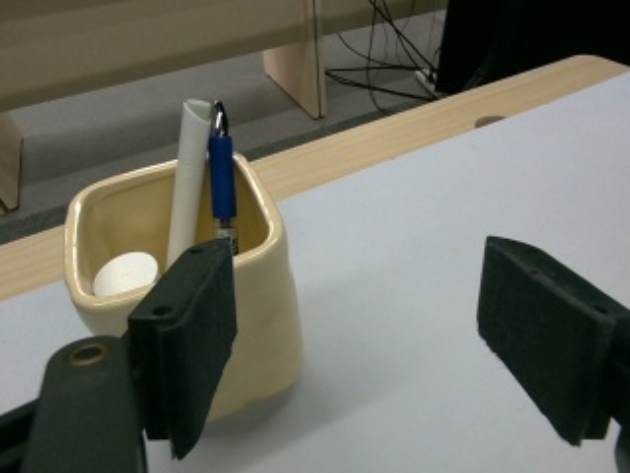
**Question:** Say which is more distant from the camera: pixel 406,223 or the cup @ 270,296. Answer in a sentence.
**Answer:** Pixel 406,223 is more distant.

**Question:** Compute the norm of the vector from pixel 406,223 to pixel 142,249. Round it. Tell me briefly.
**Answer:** About 19 centimetres.

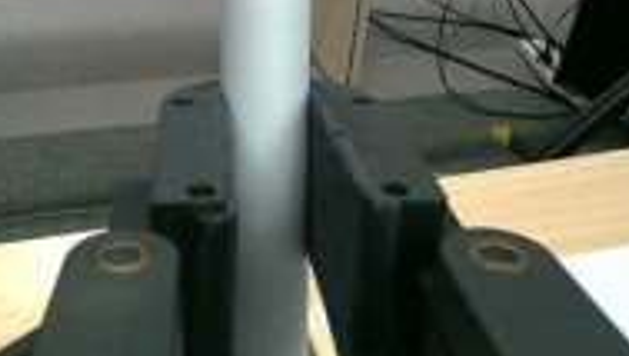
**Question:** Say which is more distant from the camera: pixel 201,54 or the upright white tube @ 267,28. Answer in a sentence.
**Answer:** Pixel 201,54 is more distant.

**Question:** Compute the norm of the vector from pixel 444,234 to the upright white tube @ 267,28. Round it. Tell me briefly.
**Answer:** About 4 centimetres.

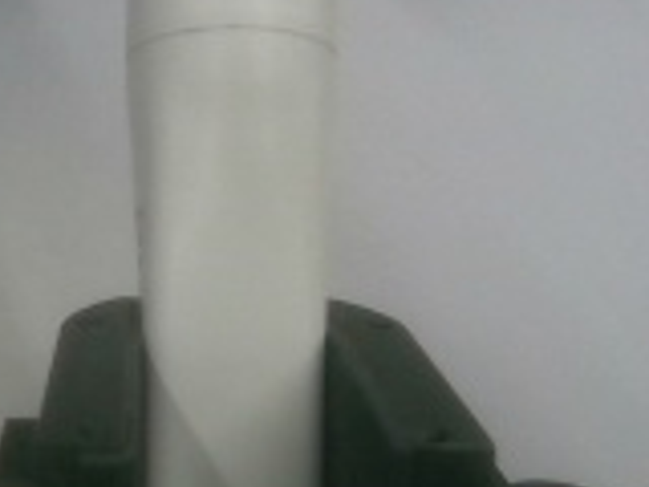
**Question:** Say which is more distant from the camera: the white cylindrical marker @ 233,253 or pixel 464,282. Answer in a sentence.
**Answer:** Pixel 464,282 is more distant.

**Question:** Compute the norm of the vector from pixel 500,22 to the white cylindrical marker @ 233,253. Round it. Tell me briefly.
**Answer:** About 22 centimetres.

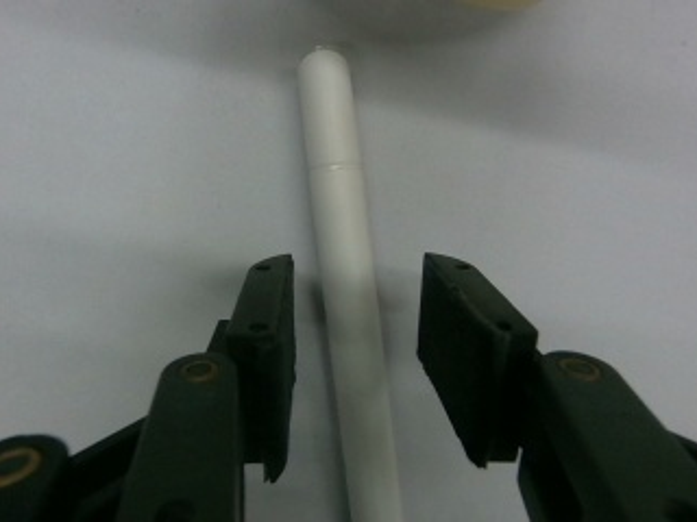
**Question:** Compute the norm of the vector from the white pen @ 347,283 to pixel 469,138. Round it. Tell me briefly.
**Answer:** About 5 centimetres.

